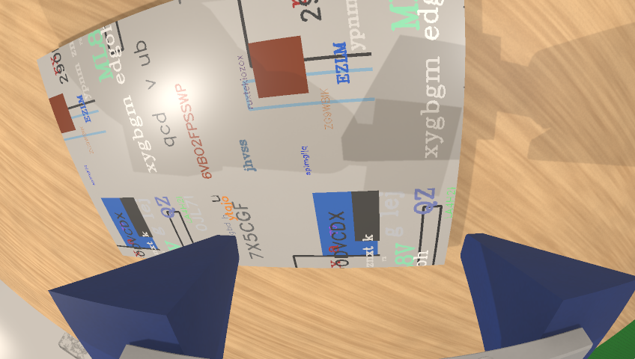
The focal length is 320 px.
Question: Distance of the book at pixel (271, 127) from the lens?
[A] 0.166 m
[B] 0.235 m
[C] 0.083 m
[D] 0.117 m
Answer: [D]

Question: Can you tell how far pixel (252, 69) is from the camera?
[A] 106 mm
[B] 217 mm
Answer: [A]

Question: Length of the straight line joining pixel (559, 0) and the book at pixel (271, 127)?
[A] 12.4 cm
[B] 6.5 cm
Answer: [A]

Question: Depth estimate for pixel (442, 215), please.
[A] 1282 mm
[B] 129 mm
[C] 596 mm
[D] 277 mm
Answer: [B]

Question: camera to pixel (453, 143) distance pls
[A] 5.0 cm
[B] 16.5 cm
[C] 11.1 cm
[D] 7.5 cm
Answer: [C]

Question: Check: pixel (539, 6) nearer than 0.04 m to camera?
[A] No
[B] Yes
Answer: [A]

